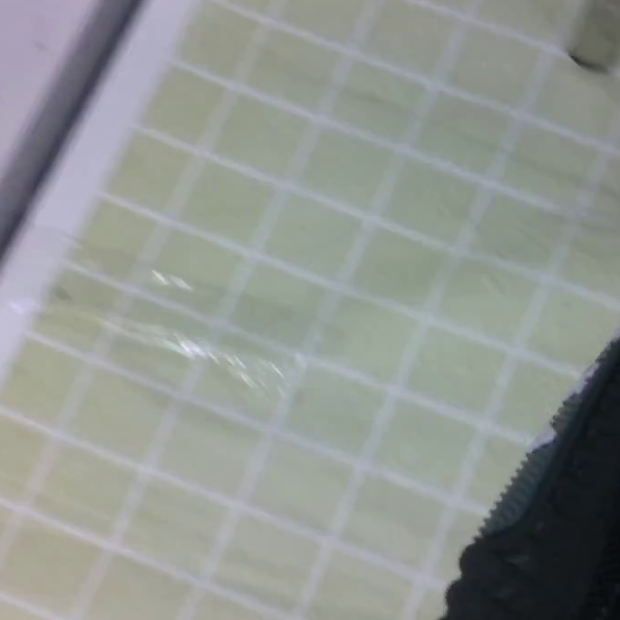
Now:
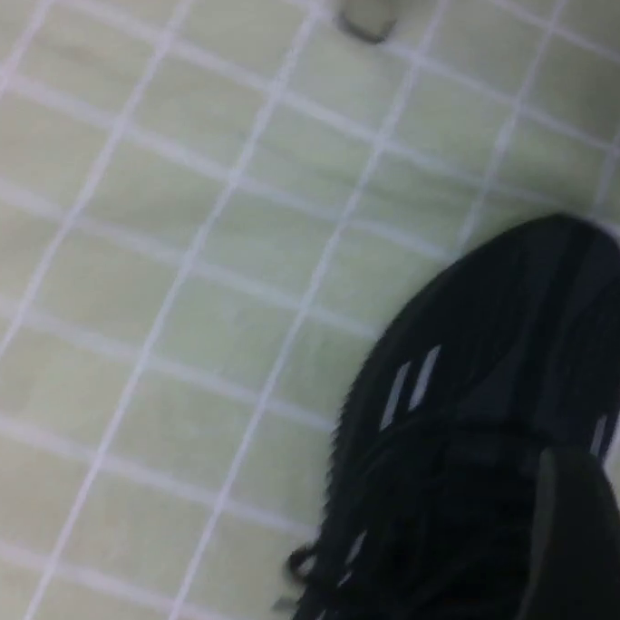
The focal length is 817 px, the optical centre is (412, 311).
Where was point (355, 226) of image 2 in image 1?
[588, 219]
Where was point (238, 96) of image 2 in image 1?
[492, 121]
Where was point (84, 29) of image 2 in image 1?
[375, 79]
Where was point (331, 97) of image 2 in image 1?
[565, 117]
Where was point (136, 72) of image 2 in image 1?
[414, 108]
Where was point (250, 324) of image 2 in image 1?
[506, 300]
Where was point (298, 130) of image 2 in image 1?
[540, 145]
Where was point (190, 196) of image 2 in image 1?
[457, 201]
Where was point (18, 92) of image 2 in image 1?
[330, 130]
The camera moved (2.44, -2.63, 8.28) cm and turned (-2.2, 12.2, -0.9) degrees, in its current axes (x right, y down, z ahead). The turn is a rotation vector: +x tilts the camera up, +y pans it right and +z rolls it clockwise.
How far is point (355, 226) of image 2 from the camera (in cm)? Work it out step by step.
Same point in image 1: (588, 219)
Lens distortion: small
With the camera's turn undone = (588, 219) rotated by (2.2, -12.2, 0.9) degrees = (413, 191)
Disparity in x = 413 - 355 = 58 px
Pixels from centre = 413 - 412 = 1 px
Depth = (focal length × move right - pixels from centre × move ahead) / disparity = (817 × 2.44 - 1 × 8.28) / 58 = (1993.48 - 8.28) / 58 = 1985.2 / 58 = 34.2 cm
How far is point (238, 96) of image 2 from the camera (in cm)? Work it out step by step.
Same point in image 1: (492, 121)
Lens distortion: small
With the camera's turn undone = (492, 121) rotated by (2.2, -12.2, 0.9) degrees = (321, 87)
Disparity in x = 321 - 238 = 83 px
Pixels from centre = 321 - 412 = -91 px
Depth = (focal length × move right - pixels from centre × move ahead) / disparity = (817 × 2.44 - (-91) × 8.28) / 83 = (1993.48 - (-753.48)) / 83 = 2746.96 / 83 = 33.1 cm
